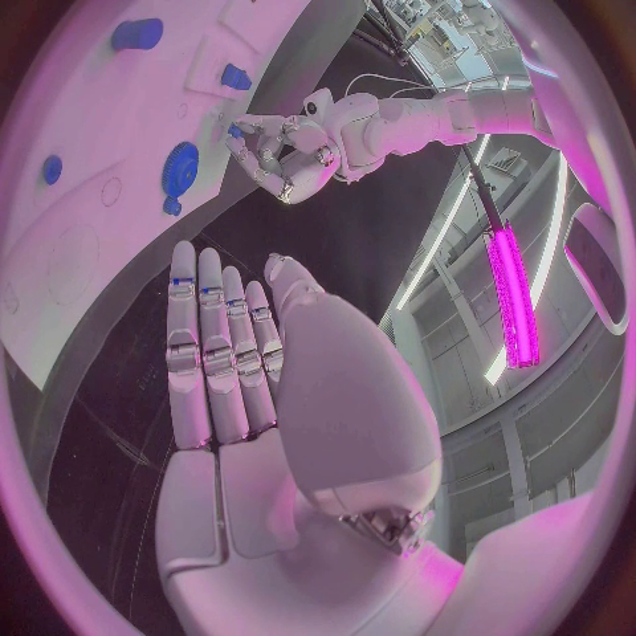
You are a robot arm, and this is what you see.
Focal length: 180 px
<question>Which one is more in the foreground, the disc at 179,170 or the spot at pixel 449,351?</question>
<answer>The disc at 179,170</answer>
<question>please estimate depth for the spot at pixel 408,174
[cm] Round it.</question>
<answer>84 cm</answer>
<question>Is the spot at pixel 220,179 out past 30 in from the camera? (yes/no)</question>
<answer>No</answer>
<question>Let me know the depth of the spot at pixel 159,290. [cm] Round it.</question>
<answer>65 cm</answer>
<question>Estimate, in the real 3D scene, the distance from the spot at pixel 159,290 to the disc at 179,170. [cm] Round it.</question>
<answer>73 cm</answer>
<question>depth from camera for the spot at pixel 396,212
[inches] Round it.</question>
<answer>36 in</answer>
